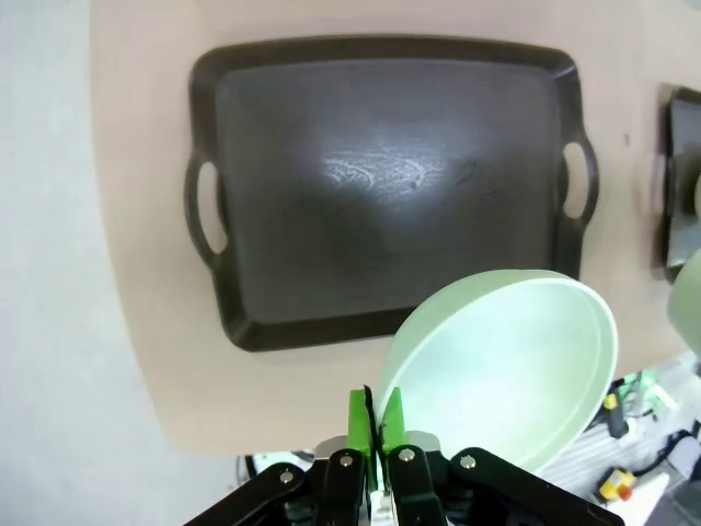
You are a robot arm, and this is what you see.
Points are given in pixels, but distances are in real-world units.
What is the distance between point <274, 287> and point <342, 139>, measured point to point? About 15.8 cm.
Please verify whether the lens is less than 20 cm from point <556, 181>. No.
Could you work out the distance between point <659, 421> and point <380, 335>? About 81.8 cm.
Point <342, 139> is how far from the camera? About 35.7 cm.
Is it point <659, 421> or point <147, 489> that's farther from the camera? Point <147, 489>.
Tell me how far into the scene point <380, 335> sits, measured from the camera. About 39.2 cm.
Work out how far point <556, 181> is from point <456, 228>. About 13.4 cm.
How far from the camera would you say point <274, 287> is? About 39.1 cm.
